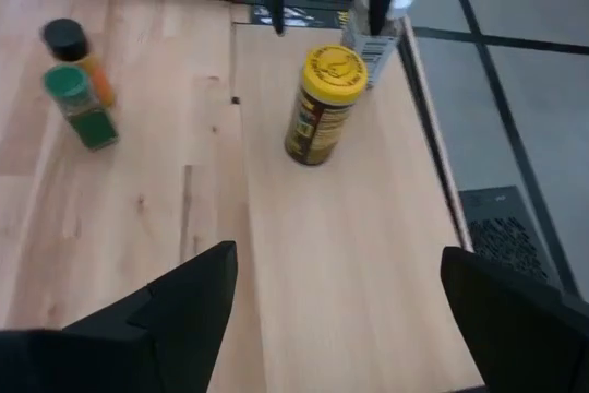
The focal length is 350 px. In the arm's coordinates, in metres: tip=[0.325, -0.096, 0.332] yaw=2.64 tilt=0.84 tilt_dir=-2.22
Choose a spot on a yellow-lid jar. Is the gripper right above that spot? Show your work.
Yellow-lid jar: pixel (334, 71)
Spot straight below the gripper: (280, 331)
Gap right in the image ≈ 0.020 m
Gap up in the image ≈ 0.164 m
Image right, in the arm's axes = (cos(yaw), sin(yaw)) = (cos(2.64), sin(2.64)) = (-0.877, 0.481)
Image up, in the arm's axes = (-sin(yaw), cos(yaw)) = (-0.481, -0.877)
Move = gap right * image right + gap up * image up = 0.020 * (-0.877, 0.481) + 0.164 * (-0.481, -0.877) = (-0.096, -0.134) m
New position = tip + move = (0.325, -0.096) + (-0.096, -0.134) = (0.229, -0.230) m
Distance to move = sqrt((-0.096)^2 + (-0.134)^2) = 0.165 m
Lined up (within 0.02 m)? 0.165 >= 0.02, so no
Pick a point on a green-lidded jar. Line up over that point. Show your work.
Green-lidded jar: pixel (64, 80)
Spot straight below the gripper: (280, 331)
Gap right in the image ≈ -0.243 m
Gap up in the image ≈ 0.251 m
Image right, in the arm's axes = (cos(yaw), sin(yaw)) = (cos(2.64), sin(2.64)) = (-0.877, 0.481)
Image up, in the arm's axes = (-sin(yaw), cos(yaw)) = (-0.481, -0.877)
Move = gap right * image right + gap up * image up = -0.243 * (-0.877, 0.481) + 0.251 * (-0.481, -0.877) = (0.092, -0.337) m
New position = tip + move = (0.325, -0.096) + (0.092, -0.337) = (0.417, -0.433) m
Distance to move = sqrt(0.092^2 + (-0.337)^2) = 0.349 m
Already lined up (within 0.02 m)? 0.349 >= 0.02, so no
